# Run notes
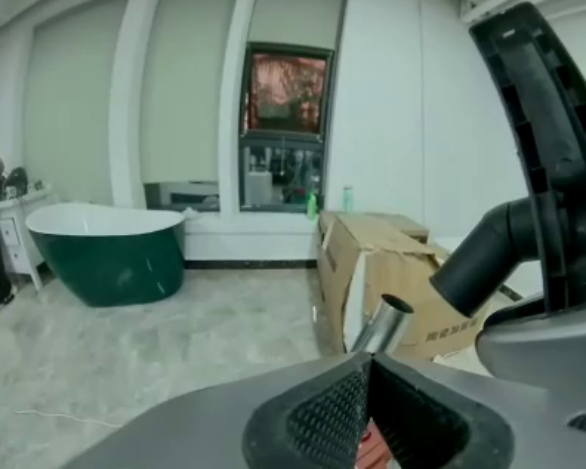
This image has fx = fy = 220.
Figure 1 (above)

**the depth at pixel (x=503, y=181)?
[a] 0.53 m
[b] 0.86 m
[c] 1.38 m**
c

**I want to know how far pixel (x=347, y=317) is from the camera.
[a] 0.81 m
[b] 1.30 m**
a

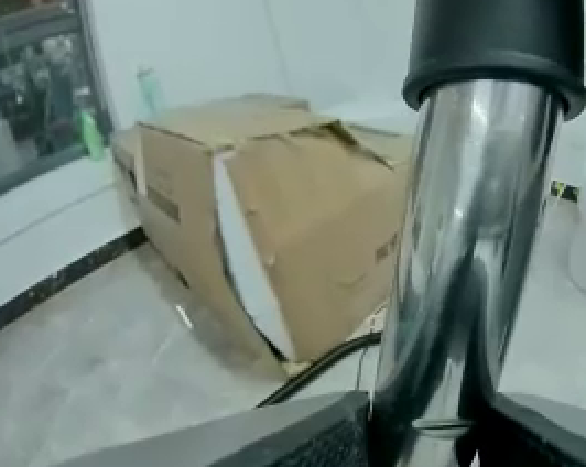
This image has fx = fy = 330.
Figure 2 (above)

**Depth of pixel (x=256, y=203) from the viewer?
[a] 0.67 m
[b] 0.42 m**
a

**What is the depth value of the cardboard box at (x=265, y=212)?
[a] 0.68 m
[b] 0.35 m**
a

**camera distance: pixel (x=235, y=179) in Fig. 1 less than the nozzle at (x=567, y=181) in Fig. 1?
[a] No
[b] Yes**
a

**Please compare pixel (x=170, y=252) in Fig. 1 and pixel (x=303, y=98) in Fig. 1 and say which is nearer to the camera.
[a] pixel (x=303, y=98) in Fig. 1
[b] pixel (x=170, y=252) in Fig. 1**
b

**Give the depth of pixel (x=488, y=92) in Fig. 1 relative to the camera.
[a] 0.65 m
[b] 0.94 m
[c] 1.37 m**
c

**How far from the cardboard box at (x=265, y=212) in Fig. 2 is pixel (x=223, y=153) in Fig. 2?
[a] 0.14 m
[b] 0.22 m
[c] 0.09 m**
a

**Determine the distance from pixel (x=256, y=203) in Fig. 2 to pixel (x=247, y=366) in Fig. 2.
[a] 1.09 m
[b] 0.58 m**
b

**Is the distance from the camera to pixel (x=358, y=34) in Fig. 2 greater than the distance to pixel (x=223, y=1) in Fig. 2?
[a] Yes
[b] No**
a

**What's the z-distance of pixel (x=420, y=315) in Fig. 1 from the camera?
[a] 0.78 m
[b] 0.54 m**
a

